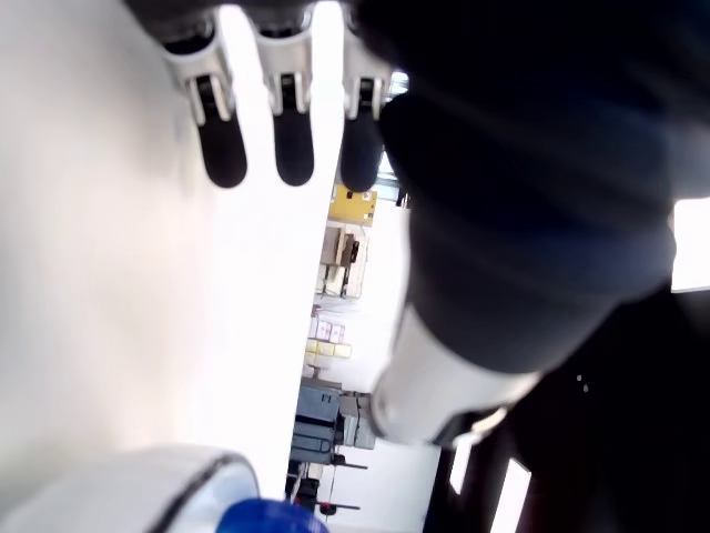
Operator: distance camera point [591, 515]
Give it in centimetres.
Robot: About 205.7 centimetres.
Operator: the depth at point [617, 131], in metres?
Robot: About 0.069 metres.
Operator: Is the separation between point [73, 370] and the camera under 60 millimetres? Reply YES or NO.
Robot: NO
